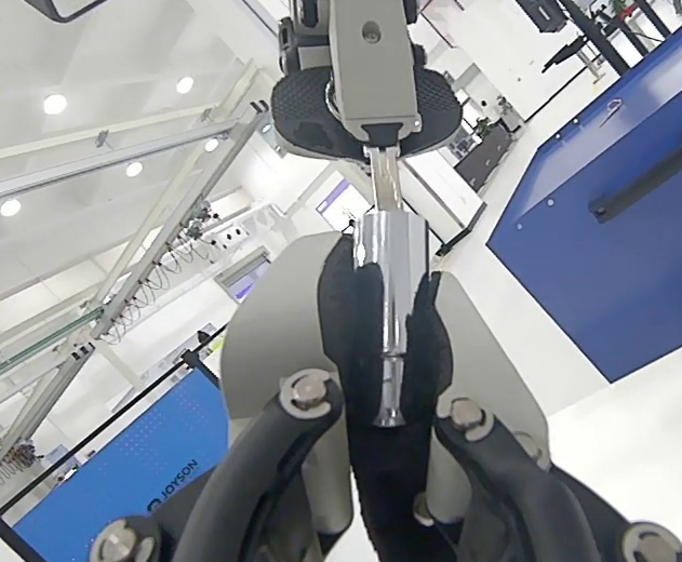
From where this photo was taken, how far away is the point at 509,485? 0.08 m
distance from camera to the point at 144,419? 3.22 m
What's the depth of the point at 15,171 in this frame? 4.95 m
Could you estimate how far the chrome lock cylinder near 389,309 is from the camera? 0.12 m
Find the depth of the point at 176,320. 6.86 m
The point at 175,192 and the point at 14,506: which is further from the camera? the point at 175,192
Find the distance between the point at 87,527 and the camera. 2.71 m
